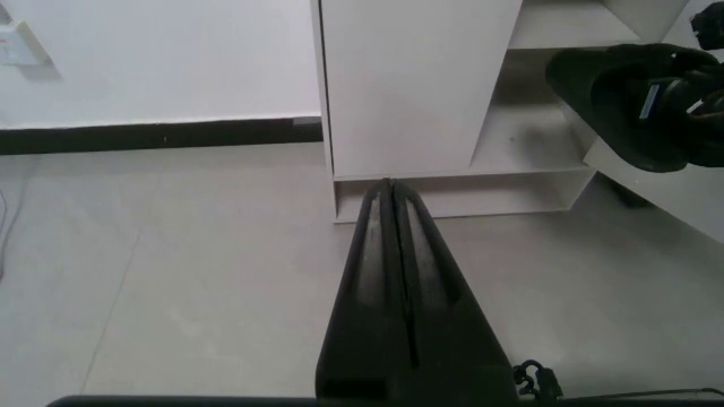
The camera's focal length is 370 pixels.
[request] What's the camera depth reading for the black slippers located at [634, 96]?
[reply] It's 32.0cm away.
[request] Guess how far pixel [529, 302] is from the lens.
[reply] Depth: 56.5cm.
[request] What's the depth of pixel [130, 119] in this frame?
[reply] 68.3cm or so.
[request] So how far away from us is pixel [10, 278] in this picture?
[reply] Somewhere near 57.3cm.
